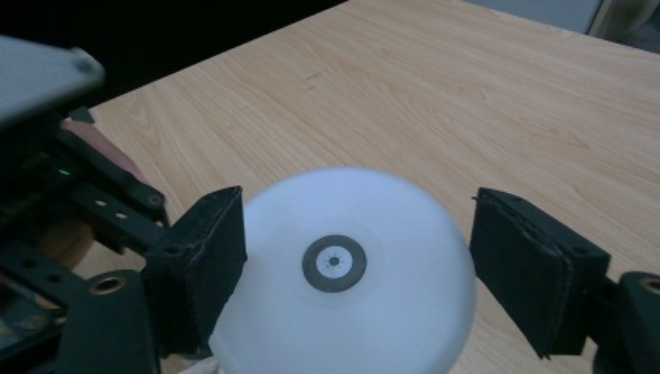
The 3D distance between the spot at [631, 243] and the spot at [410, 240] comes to 218 mm.
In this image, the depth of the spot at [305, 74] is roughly 404 mm.
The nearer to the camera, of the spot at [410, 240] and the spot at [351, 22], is the spot at [410, 240].
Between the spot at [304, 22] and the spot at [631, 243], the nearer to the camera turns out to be the spot at [631, 243].
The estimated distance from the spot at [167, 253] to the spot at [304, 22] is 508 mm.
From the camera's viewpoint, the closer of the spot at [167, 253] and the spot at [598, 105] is the spot at [167, 253].
